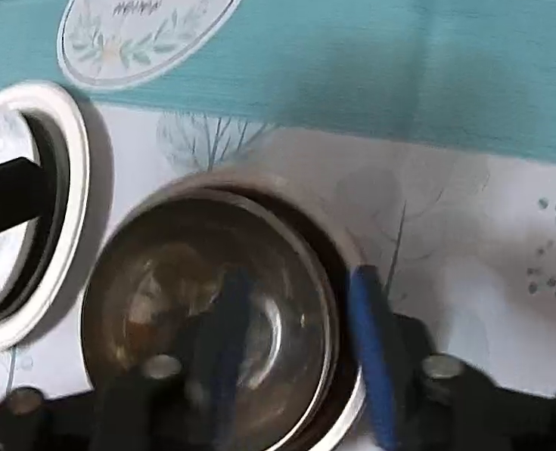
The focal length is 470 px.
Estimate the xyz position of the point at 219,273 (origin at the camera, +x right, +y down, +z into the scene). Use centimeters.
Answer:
(-2.4, 2.0, 19.0)

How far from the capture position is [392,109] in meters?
0.253

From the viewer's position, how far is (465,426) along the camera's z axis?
0.068m

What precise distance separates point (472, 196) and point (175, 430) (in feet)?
0.648

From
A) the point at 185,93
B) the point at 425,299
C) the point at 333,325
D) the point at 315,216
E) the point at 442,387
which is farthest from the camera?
the point at 185,93

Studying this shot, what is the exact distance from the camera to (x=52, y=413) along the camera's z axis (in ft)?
0.256

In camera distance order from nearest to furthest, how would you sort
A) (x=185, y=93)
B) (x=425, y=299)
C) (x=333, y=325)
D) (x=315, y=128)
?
(x=333, y=325) → (x=425, y=299) → (x=315, y=128) → (x=185, y=93)

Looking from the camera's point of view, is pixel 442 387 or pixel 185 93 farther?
pixel 185 93

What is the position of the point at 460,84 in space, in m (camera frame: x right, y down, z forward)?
(0.105, -0.079, 0.242)

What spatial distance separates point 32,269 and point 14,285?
0.059ft

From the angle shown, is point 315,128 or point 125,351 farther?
point 315,128

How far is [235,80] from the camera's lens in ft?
0.962

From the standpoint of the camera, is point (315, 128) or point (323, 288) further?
point (315, 128)

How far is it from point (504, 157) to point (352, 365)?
5.43 inches

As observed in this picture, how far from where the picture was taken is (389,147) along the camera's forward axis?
0.248 metres

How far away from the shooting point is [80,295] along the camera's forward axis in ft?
0.957

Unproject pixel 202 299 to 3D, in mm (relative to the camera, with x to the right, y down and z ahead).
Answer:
(-32, 31, 191)

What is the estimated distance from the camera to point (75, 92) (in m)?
0.343

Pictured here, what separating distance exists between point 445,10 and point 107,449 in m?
0.289

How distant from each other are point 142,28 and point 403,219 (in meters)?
0.254

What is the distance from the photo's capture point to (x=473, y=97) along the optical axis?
23.7 cm

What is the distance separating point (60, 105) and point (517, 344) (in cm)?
34.4

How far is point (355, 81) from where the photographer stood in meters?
0.264
